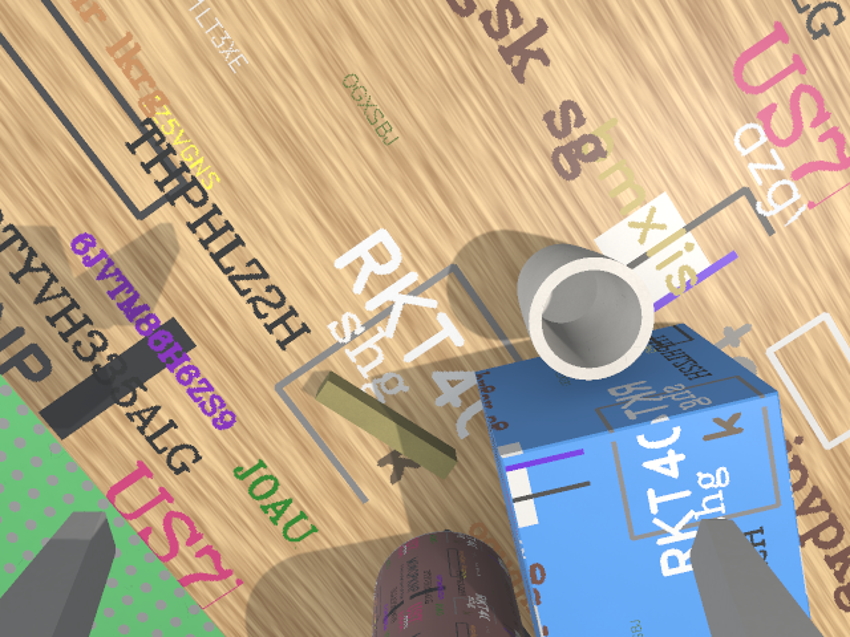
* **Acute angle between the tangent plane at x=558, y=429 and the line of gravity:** 0 deg
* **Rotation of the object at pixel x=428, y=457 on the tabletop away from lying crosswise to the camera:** 34 deg
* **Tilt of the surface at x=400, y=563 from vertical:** 0 deg
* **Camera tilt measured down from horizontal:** 77 deg
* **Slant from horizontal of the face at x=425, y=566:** 90 deg
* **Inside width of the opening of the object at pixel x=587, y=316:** 38 millimetres
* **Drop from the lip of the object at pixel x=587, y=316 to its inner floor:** 58 millimetres
